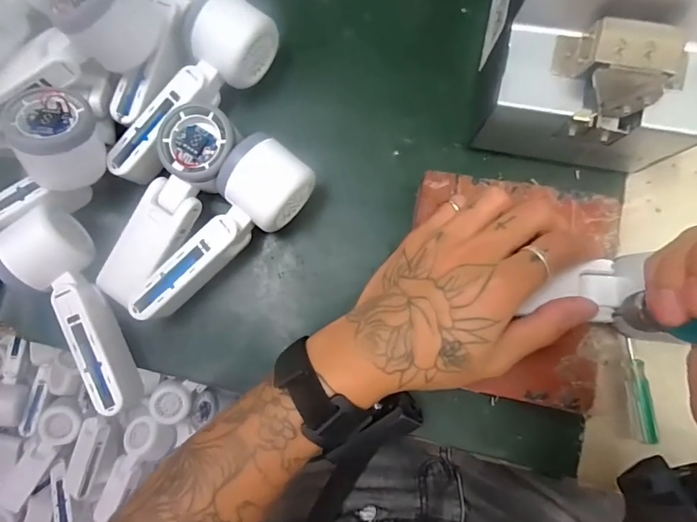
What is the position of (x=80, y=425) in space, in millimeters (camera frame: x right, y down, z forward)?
(-373, 229, 584)

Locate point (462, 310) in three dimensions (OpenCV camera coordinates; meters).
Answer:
(0.061, 0.027, 0.247)

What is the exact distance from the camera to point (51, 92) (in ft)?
0.972

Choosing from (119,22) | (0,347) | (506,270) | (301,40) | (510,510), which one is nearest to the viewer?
(506,270)

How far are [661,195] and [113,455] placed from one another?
69.5cm

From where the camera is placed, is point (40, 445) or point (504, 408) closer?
point (504, 408)

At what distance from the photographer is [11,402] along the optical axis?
57.9cm

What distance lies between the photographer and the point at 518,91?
281mm

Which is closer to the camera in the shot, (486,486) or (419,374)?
(419,374)

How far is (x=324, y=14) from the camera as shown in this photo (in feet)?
1.210

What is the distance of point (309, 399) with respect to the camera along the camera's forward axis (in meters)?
0.263

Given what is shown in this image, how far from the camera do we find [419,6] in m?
0.369

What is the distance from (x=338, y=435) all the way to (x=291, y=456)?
1.21 inches

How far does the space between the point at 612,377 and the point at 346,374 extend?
20.5 centimetres

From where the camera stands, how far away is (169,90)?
325 millimetres

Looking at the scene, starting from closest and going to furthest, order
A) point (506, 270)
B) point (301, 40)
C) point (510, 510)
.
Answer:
1. point (506, 270)
2. point (301, 40)
3. point (510, 510)

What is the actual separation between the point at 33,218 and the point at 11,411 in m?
0.431

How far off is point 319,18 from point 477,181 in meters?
0.195

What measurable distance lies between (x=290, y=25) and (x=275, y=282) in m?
0.217

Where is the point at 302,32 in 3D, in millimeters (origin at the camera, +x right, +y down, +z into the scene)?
(-39, -193, 369)

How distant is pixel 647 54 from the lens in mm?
254

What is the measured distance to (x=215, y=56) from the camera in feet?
1.062

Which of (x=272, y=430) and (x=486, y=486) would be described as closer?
(x=272, y=430)
